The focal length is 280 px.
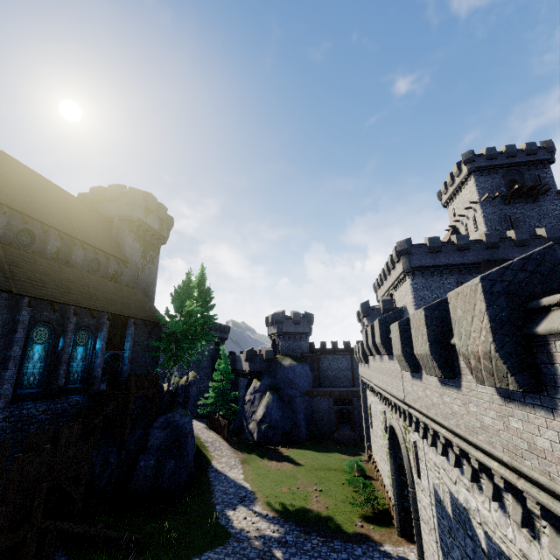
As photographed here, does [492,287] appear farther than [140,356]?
No

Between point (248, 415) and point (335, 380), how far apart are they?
49.8 ft

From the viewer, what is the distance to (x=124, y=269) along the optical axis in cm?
2873

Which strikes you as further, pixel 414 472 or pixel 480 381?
pixel 414 472

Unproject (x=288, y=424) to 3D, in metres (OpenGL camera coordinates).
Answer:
(1.06, -18.44, -35.66)

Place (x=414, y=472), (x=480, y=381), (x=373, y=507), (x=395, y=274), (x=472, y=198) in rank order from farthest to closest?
(x=472, y=198)
(x=395, y=274)
(x=373, y=507)
(x=414, y=472)
(x=480, y=381)

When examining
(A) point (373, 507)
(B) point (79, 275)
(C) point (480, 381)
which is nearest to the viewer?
(C) point (480, 381)

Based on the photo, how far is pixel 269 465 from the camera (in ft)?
92.1

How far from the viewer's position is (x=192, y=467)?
78.7ft

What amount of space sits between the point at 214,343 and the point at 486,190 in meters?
53.3

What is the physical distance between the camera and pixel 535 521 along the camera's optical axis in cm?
510

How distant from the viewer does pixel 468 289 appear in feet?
16.3

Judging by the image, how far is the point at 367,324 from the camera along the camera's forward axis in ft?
126

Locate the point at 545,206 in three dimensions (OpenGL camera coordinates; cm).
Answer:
(3563, 980, -3756)

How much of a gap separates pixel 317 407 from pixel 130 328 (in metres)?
26.2

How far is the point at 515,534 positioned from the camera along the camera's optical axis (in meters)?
5.71

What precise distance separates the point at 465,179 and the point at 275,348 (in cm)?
3980

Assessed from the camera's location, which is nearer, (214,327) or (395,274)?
(395,274)

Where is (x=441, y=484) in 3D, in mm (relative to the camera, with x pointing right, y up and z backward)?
(5594, -7080, -9703)

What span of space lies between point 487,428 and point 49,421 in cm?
2161

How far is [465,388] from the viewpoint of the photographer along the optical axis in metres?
6.41

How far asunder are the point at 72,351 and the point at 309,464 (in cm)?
2336

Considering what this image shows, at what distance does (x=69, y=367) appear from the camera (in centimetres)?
1886
